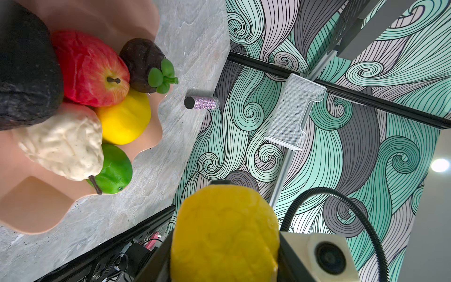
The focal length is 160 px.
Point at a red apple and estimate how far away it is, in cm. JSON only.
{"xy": [96, 75], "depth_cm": 14.9}
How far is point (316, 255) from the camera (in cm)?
8.1
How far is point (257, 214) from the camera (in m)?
0.076
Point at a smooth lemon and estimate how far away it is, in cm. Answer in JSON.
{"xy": [226, 242], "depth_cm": 6.9}
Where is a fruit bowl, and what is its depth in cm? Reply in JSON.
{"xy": [38, 195], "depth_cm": 16.2}
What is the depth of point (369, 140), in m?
0.688
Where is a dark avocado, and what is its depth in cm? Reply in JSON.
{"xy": [43, 77], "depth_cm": 11.4}
